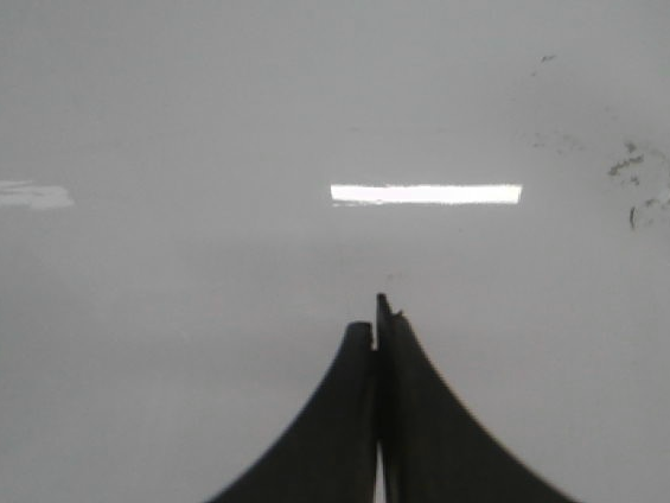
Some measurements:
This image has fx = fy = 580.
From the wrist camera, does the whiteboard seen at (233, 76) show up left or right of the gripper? left
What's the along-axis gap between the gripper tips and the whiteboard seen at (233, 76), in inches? approximately 11.6 inches
